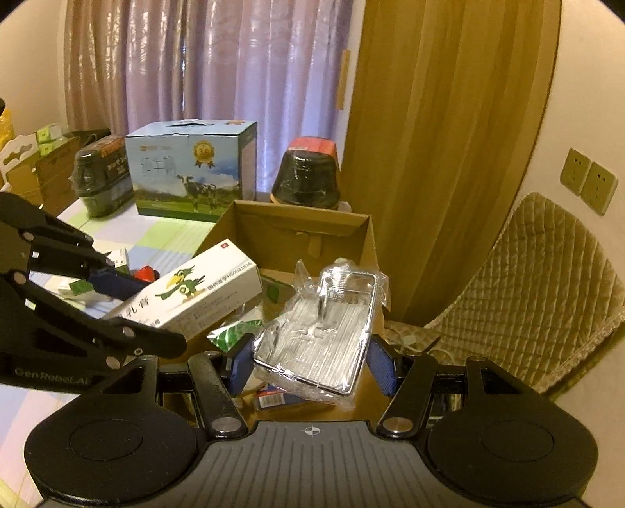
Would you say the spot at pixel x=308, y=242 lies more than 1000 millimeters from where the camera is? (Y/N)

N

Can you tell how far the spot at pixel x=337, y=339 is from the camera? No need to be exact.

Roughly 135 millimeters from the viewpoint.

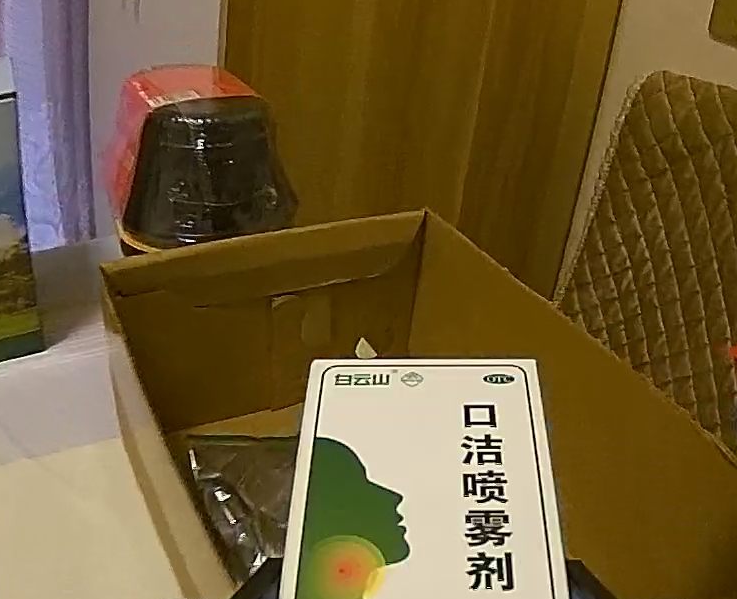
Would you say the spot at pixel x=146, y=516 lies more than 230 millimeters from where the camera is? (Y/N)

Y

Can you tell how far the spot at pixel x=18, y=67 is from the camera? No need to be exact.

Roughly 1254 millimeters from the viewpoint.

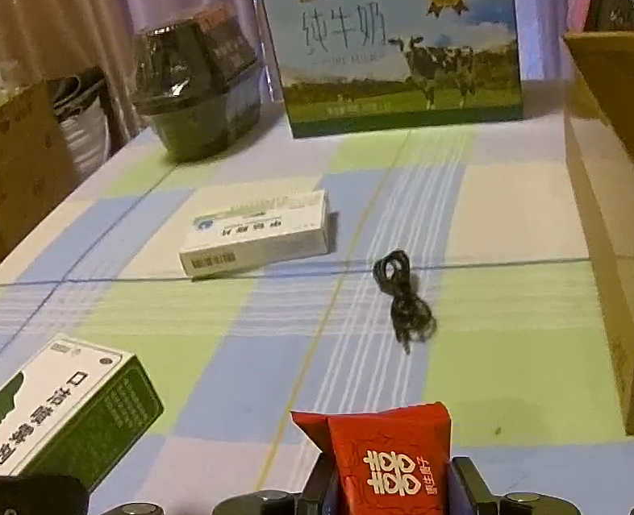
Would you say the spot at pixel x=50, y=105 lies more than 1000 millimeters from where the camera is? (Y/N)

Y

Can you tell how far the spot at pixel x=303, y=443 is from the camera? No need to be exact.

Roughly 317 millimeters from the viewpoint.

